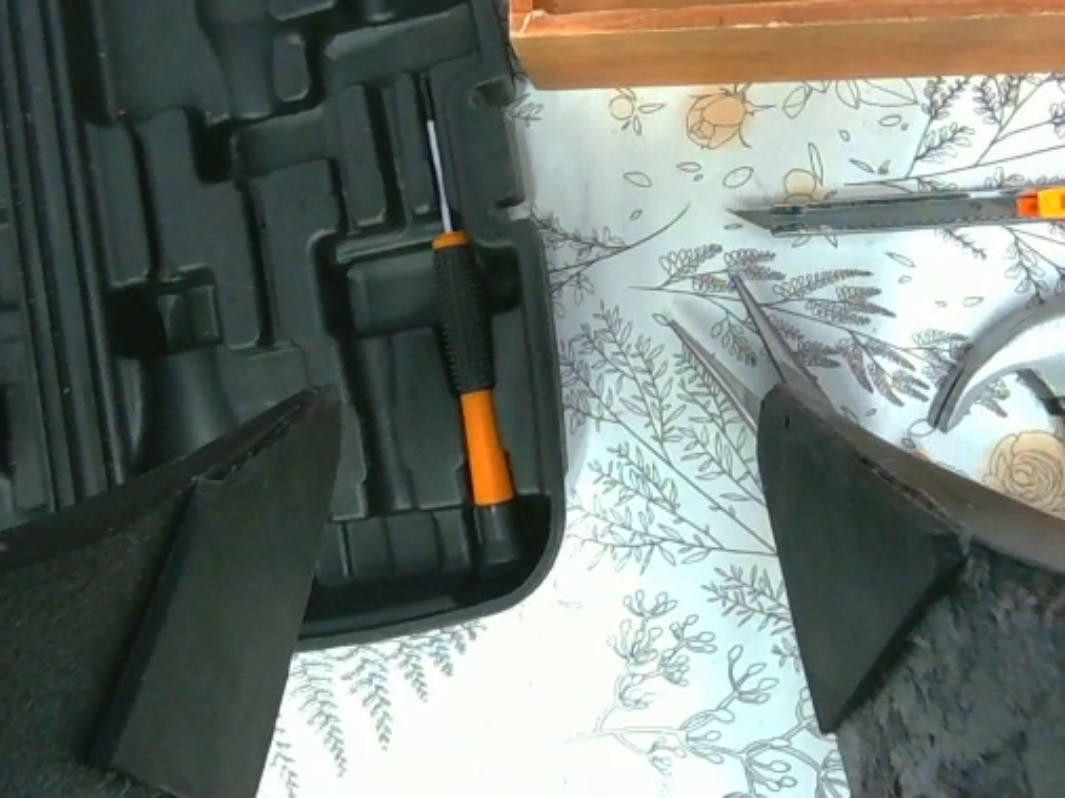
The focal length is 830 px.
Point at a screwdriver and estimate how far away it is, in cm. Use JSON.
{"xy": [461, 297], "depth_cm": 23.8}
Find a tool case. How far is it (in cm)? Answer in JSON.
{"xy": [156, 220], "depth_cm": 25.6}
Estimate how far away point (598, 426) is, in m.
0.26
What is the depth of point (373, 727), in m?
0.27
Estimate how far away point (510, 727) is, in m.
0.26
